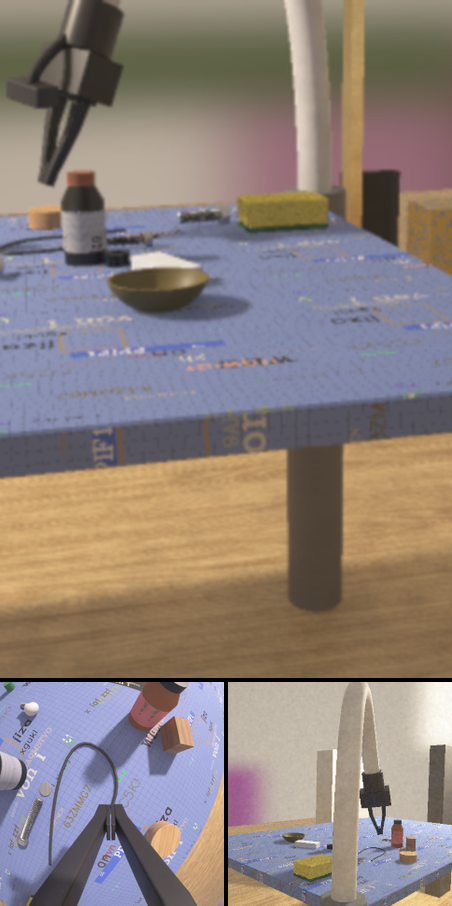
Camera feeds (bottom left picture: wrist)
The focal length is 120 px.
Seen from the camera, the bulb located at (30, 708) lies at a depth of 11.9 cm.
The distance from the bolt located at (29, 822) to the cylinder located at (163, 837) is 18.6 cm.
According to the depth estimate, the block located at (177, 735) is 13.5 cm from the camera.
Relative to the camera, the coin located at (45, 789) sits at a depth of 14.8 cm.
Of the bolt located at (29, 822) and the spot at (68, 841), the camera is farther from the spot at (68, 841).
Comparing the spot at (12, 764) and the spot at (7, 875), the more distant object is the spot at (7, 875).
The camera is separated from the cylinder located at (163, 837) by 15.6 cm.
